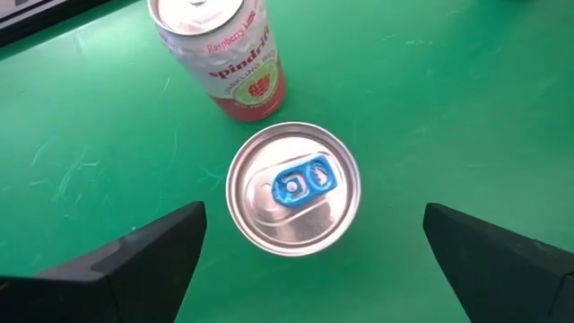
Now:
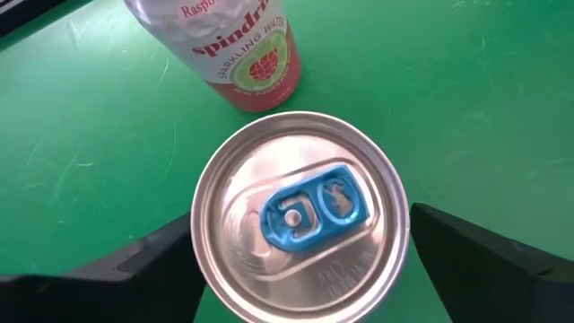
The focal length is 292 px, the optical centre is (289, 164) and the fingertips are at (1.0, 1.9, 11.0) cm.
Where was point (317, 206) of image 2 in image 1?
[306, 179]
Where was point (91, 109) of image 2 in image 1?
[96, 115]
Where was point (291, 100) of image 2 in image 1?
[277, 112]
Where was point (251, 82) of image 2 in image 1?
[248, 97]
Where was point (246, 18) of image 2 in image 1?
[251, 52]
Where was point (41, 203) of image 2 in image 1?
[45, 199]
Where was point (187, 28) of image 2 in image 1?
[209, 59]
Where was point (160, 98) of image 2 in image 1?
[162, 107]
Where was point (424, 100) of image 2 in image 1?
[382, 117]
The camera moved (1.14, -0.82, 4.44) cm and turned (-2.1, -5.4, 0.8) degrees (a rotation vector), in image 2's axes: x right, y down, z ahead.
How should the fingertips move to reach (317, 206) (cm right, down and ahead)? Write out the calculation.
In image 1: (306, 179)
Lens distortion: small
With the camera's turn undone = (306, 179) rotated by (2.1, 5.4, -0.8) degrees = (334, 168)
Disparity in y = 168 - 206 = -38 px
Pixels from centre = 168 - 164 = 4 px
Depth = (focal length · move down - pixels from centre · move ahead) / disparity = (292 · (-0.82) - 4 · 4.44) / (-38) = (-239.44 - 17.76) / (-38) = -257.2 / (-38) = 6.8 cm
Right of the camera = (x - centre x) · depth / focal length = (317 - 289) · 6.8 / 292 = 0.7 cm
Down from the camera = (y - centre y) · depth / focal length = (206 - 164) · 6.8 / 292 = 1.0 cm
Offset = (right, down, depth) - fingertips = (0.7, 1.0, 6.8) - (1.0, 1.9, 11.0) = (-0.3, -0.9, -4.2) cm
Between the fingers? no
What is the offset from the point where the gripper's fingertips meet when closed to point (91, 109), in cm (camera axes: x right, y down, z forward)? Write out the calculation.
In image 1: (96, 115)
Lens distortion: small
With the camera's turn undone = (96, 115) rotated by (2.1, 5.4, -0.8) degrees = (132, 109)
Disparity in x = 132 - 91 = 41 px
Pixels from centre = 132 - 289 = -157 px
Depth = (focal length · move right - pixels from centre · move ahead) / disparity = (292 · 1.14 - (-157) · 4.44) / 41 = (332.88 - (-697.08)) / 41 = 1029.96 / 41 = 25.1 cm
Right of the camera ≈ -17.2 cm
Down from the camera ≈ -4.7 cm
Offset = (right, down, depth) - fingertips = (-17.2, -4.7, 25.1) - (1.0, 1.9, 11.0) = (-18.2, -6.6, 14.1) cm
Between the fingers? no
